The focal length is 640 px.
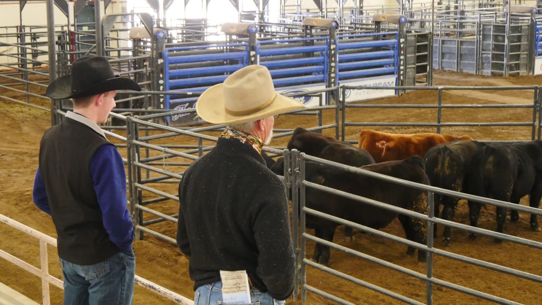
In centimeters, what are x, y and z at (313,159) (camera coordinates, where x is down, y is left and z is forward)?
(5, -33, 488)

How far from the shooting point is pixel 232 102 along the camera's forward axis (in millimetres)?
2545

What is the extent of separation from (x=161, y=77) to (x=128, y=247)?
10.5 meters

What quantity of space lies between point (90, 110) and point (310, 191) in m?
3.25

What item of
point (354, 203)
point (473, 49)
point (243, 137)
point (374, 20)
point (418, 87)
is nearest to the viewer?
point (243, 137)

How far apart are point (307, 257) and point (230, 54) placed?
8447mm

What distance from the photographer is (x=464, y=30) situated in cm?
2022

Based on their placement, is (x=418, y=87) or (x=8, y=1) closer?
(x=418, y=87)

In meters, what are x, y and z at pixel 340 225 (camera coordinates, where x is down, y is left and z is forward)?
(0.85, -0.80, 7.39)

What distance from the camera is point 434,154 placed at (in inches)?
285

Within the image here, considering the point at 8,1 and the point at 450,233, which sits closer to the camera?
the point at 450,233

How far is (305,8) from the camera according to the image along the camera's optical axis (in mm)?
34125

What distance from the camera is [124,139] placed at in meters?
6.43

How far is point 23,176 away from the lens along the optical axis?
9.59 meters

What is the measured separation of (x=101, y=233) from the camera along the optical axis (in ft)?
10.5

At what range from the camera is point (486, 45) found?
2056 cm

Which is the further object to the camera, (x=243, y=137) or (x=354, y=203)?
(x=354, y=203)

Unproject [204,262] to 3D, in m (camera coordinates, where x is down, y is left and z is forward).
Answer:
(0.45, 0.27, 2.61)

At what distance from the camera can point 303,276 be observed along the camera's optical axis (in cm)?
531

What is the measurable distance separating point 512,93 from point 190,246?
16.1m

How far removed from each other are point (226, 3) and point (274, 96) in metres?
32.0

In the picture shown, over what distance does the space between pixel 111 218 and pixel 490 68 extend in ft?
63.8

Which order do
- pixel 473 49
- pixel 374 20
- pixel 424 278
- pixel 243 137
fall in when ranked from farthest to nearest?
pixel 473 49
pixel 374 20
pixel 424 278
pixel 243 137
